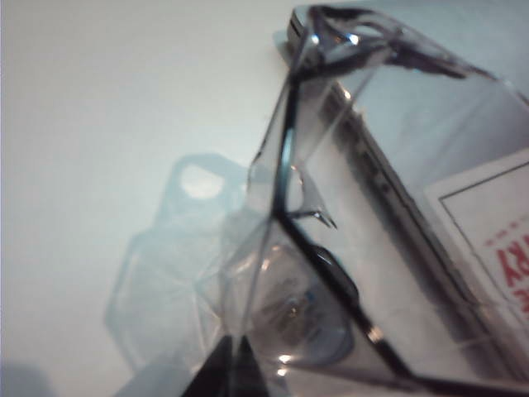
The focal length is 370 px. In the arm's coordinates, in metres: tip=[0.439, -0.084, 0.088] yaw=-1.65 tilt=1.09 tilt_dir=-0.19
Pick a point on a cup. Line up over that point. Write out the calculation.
Cup: at (347, 208)
Spot straight below the gripper: (213, 378)
Offset right in the image ≈ 0.059 m
Offset up in the image ≈ 0.081 m
Image right, in the arm's axes = (cos(yaw), sin(yaw)) = (cos(-1.65), sin(-1.65)) = (-0.079, -0.997)
Image up, in the arm's axes = (-sin(yaw), cos(yaw)) = (0.997, -0.079)
Move = offset right × image right + offset up × image up = 0.059 × (-0.079, -0.997) + 0.081 × (0.997, -0.079) = (0.076, -0.065) m
New position = tip + move = (0.439, -0.084) + (0.076, -0.065) = (0.515, -0.149) m
Distance to move = √(0.076² + (-0.065)²) = 0.100 m
Lined up before moving (within 0.02 m)? 0.100 ≥ 0.02, so no
